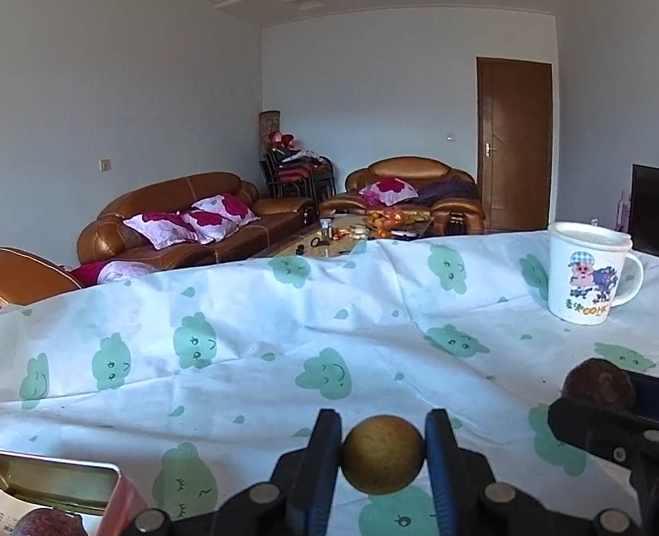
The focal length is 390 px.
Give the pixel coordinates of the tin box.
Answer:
[40, 463]

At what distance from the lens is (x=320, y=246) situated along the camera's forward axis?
1972 mm

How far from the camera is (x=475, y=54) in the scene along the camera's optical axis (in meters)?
3.666

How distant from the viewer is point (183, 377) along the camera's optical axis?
0.312 m

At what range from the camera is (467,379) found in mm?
261

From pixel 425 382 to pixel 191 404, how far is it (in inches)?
7.24

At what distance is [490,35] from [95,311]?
4675 mm

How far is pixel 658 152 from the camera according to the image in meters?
1.647

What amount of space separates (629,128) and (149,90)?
149.23 inches

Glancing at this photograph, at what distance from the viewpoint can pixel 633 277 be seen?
0.339 metres

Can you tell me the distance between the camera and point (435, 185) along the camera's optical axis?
3.610 metres

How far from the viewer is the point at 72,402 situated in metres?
0.281

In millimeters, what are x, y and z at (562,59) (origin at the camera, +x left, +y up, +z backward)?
(-2413, 2446, -3205)

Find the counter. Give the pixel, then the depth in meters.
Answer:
(268, 372), 0.314 meters

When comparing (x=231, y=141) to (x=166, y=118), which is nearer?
(x=166, y=118)

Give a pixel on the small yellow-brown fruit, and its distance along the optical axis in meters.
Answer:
(384, 455), 0.100 meters

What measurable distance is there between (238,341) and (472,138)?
13.964 ft

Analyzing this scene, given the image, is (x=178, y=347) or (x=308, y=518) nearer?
(x=308, y=518)

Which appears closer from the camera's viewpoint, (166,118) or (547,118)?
(166,118)

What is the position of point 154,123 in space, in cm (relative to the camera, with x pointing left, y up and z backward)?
(154.0, 129.5, -293.5)
